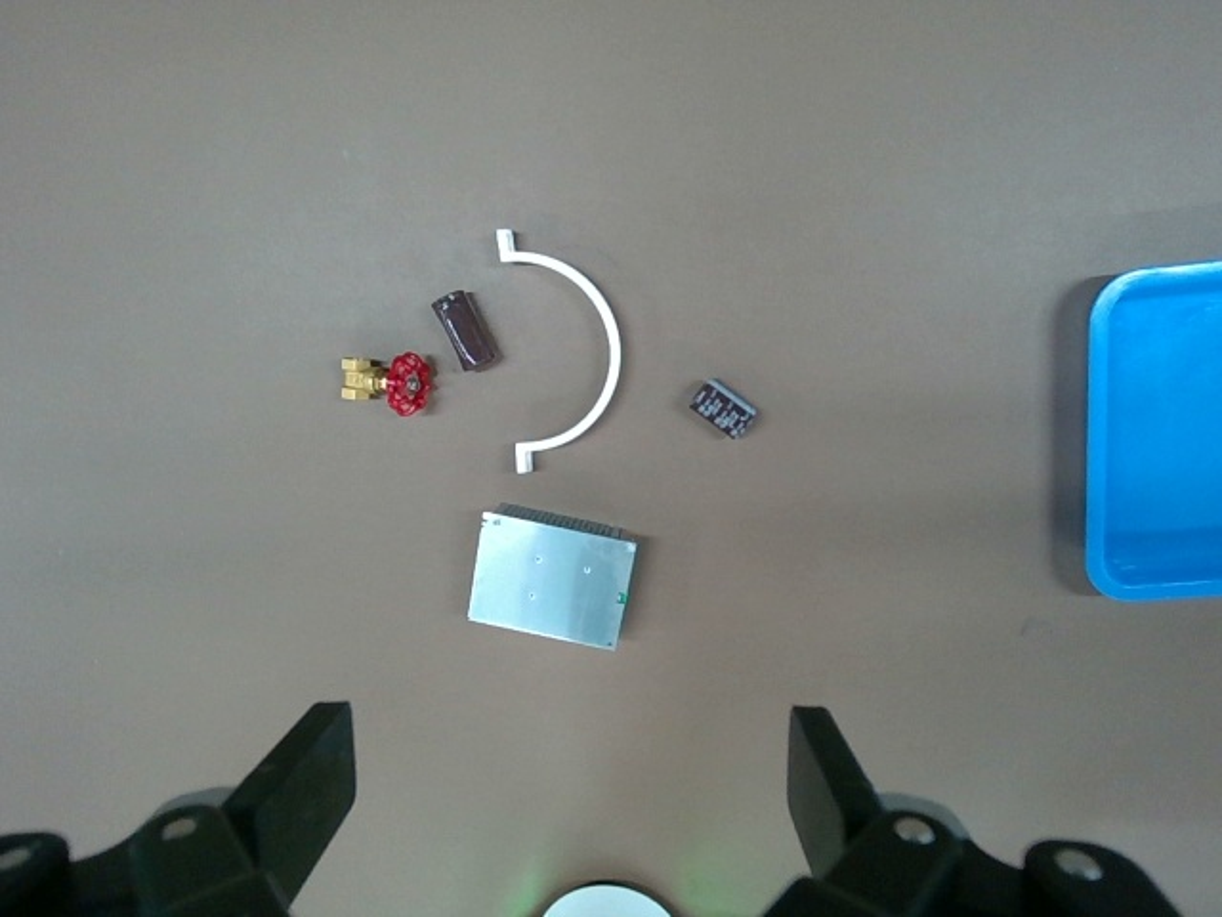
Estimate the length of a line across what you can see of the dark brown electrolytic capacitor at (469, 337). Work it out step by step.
Real span: about 6.6 cm
Opposite edges: (448, 294), (484, 368)
Span in pixels = sqrt((484 - 448)^2 + (368 - 294)^2) = 82 px
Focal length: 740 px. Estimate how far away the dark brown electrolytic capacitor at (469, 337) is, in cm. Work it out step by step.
Distance = focal length * real span / span in pixels = 740 * 6.6 / 82 = 59.6 cm
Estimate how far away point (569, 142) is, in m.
0.590
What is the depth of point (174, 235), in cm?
62.9
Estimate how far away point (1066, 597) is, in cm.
63.0
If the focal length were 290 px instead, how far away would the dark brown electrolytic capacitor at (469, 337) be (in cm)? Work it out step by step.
Distance = focal length * real span / span in pixels = 290 * 6.6 / 82 = 23.3 cm
